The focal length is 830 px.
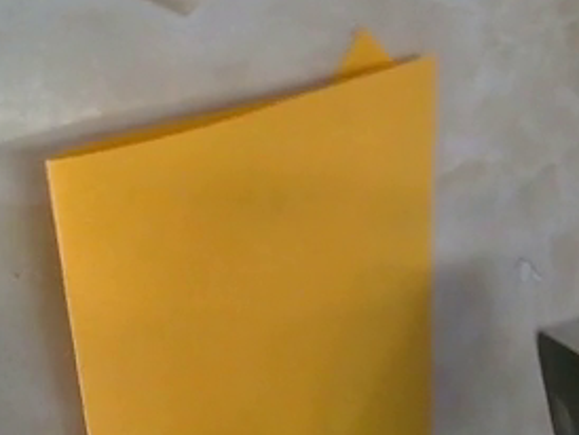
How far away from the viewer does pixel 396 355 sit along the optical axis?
194 mm

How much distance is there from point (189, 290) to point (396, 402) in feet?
0.244

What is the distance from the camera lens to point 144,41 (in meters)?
0.135

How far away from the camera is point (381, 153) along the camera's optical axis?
177 millimetres

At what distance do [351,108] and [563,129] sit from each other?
0.307 ft

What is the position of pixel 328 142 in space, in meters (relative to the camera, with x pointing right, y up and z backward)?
(0.008, 0.015, -0.165)

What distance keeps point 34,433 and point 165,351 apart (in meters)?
0.025

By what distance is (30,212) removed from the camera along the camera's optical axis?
0.125 meters

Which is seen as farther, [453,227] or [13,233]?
[453,227]

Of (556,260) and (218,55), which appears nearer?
(218,55)

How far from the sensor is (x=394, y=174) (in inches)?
7.14

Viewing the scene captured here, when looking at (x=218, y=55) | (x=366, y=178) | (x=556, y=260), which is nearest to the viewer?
(x=218, y=55)

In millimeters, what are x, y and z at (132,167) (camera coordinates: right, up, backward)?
(-25, 8, -134)

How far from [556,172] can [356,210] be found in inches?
3.52

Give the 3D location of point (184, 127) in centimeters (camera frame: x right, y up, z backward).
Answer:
(-1.7, 1.5, -14.2)

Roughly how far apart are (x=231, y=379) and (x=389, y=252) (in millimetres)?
50

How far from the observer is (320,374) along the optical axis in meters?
0.175

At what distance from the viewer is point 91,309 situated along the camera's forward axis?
0.435 feet

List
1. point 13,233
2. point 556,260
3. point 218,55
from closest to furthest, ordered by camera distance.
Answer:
point 13,233 → point 218,55 → point 556,260

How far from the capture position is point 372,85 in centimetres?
17.2

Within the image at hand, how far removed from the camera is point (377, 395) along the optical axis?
0.191 m

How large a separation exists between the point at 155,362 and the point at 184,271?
0.016 meters

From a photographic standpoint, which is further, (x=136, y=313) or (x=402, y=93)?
(x=402, y=93)
